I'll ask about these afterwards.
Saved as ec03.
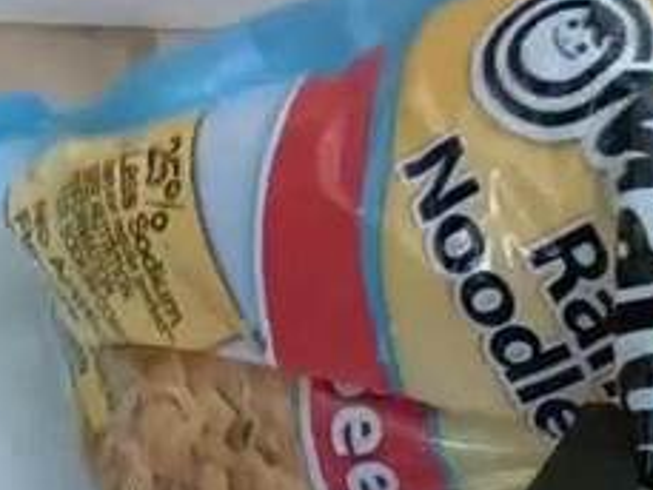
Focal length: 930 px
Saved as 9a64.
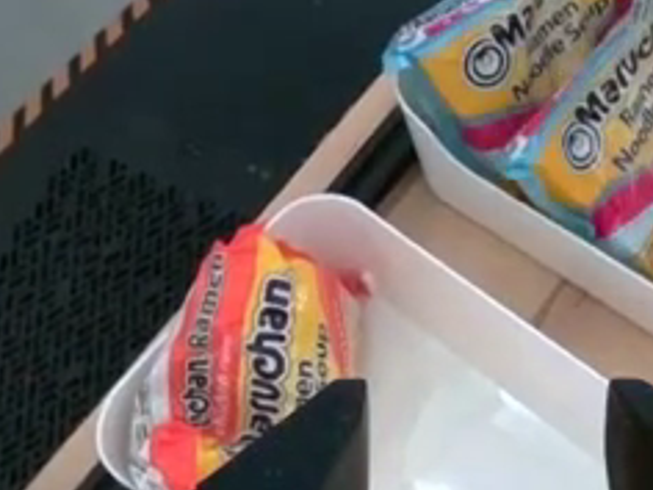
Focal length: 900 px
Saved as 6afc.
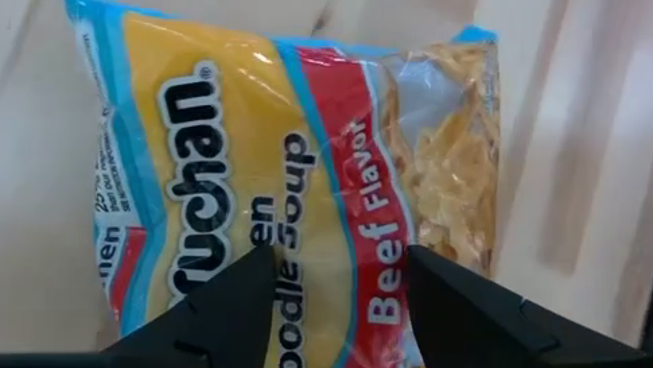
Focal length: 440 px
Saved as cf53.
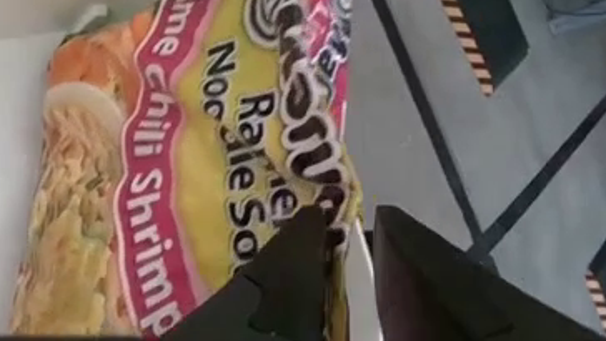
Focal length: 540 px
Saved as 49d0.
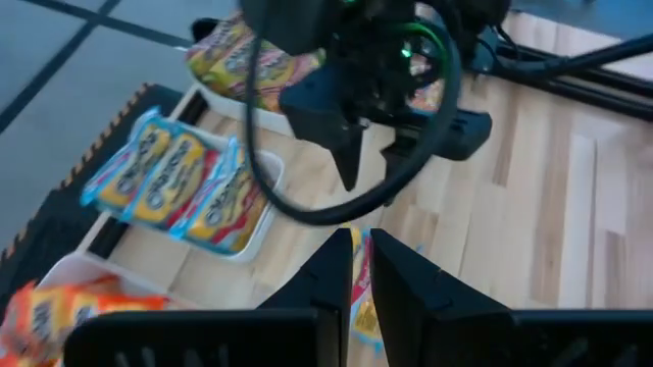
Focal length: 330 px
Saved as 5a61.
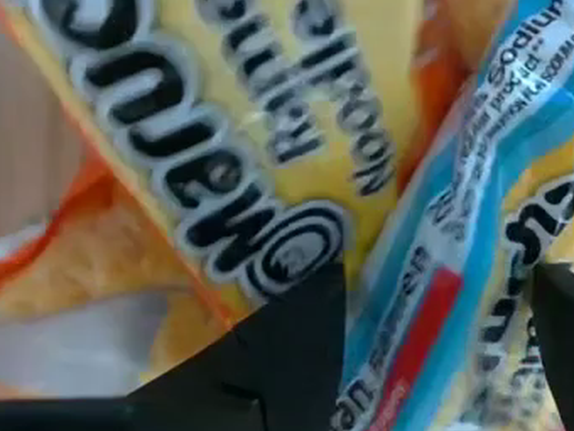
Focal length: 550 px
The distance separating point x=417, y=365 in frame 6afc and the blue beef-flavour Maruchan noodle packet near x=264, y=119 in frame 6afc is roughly 2.8 inches.
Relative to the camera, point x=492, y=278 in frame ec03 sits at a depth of 4.2 inches.
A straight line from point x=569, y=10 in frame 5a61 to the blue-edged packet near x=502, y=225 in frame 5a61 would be 1.5 inches long.
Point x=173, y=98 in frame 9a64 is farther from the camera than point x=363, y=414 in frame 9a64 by 55.2 inches.
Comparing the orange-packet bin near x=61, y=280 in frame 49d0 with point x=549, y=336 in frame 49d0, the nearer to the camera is point x=549, y=336 in frame 49d0.
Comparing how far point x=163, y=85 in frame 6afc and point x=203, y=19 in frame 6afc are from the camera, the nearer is point x=163, y=85 in frame 6afc.
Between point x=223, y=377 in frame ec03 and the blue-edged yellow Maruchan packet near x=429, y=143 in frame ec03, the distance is 1.8 inches.
